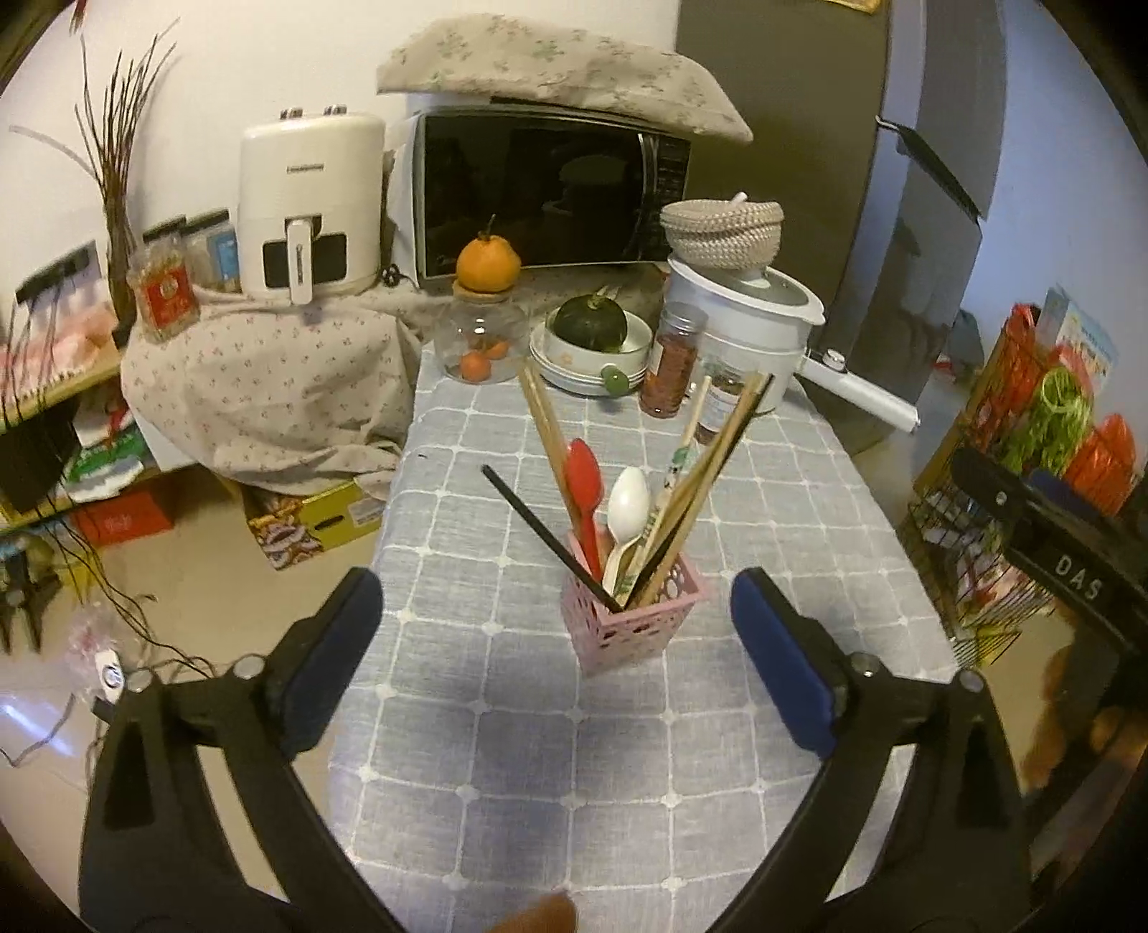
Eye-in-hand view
Please say whether the green squash is too wide for gripper fingers that open to 0.2 m. Return a boolean. false
Using the pink perforated holder at pixel (608, 639) as the baseline, is the green squash closer to the camera or farther from it? farther
To end up at the green squash, does the red spoon at pixel (583, 477) have to move farther from the camera or closer to it? farther
In camera depth, does carrying the green squash to the white spoon at pixel (628, 507) take it farther from the lens or closer to the lens? closer
is the red spoon at pixel (583, 477) down or up from the pink perforated holder at pixel (608, 639) in the frame up
